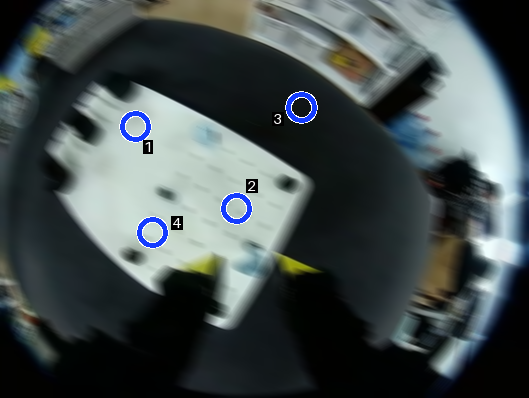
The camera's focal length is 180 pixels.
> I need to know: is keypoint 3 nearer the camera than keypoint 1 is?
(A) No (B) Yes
(A) No
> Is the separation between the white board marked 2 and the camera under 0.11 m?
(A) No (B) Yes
(A) No
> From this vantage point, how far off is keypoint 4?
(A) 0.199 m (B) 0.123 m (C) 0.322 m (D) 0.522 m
(B) 0.123 m
